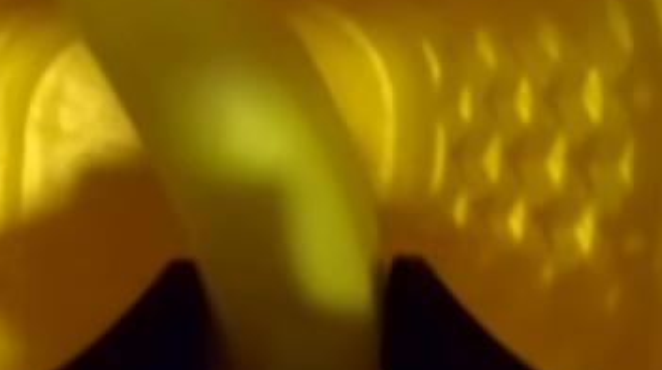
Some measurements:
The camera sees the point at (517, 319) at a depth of 17.5 centimeters.
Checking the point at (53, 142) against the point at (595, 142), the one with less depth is the point at (595, 142).
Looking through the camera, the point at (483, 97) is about 18.3 centimeters away.
